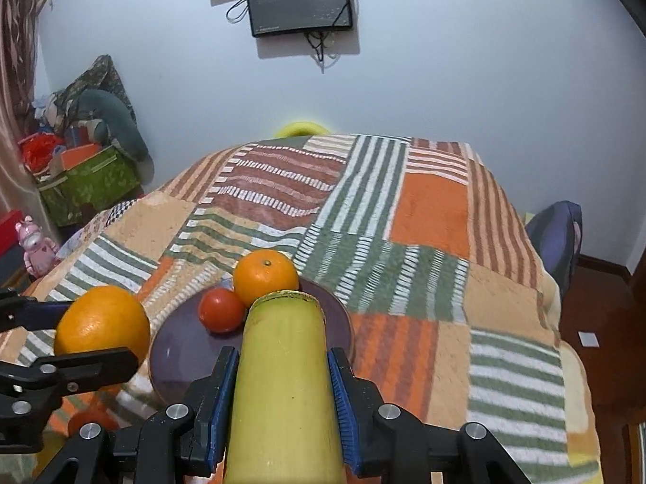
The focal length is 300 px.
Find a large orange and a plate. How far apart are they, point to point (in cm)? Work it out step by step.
Large orange: at (265, 271), depth ≈ 27.8 cm
Plate: at (183, 350), depth ≈ 27.2 cm
Difference across the image ≈ 11.1 cm
Depth difference = 27.8 - 27.2 = 0.6 cm
Straight-line distance = √(difference across the image² + depth difference²) = √(11.1² + 0.6²) = 11.1 cm
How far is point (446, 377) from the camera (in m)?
0.211
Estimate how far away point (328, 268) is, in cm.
35.0
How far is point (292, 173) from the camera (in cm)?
45.9
